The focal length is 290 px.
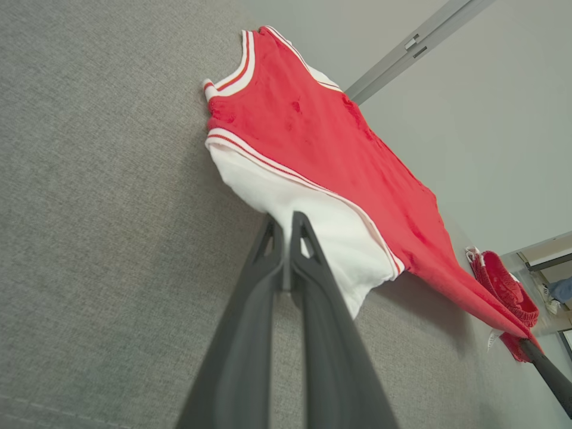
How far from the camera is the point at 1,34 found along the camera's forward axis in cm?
13.2

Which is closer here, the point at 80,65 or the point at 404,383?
the point at 80,65

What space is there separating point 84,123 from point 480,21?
802mm

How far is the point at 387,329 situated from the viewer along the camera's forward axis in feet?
0.84

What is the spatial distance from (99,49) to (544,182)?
1.19 m

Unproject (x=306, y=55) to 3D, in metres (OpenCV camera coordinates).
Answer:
(0.050, -0.384, 0.685)

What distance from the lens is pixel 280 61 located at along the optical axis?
1.017ft

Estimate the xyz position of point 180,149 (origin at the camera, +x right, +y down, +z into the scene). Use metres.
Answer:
(-0.067, -0.041, 0.180)

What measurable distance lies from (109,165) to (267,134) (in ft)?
0.41

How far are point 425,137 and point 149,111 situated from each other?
83.8cm

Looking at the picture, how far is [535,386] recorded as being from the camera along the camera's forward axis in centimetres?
51.3

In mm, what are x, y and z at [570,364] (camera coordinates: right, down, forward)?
(2964, 1566, 3005)

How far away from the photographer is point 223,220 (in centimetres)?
18.3

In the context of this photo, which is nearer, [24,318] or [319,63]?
[24,318]

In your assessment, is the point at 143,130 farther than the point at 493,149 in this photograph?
No

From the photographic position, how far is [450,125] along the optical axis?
31.65 inches

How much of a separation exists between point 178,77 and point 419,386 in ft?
1.07

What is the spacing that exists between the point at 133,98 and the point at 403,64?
2.327 ft

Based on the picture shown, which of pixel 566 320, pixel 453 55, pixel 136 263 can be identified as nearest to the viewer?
pixel 136 263

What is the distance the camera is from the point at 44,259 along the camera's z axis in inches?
4.66

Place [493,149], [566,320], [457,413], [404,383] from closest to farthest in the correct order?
[404,383], [457,413], [493,149], [566,320]

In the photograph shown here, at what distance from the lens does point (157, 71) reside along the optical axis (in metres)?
0.19

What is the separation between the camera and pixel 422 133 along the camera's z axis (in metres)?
0.83
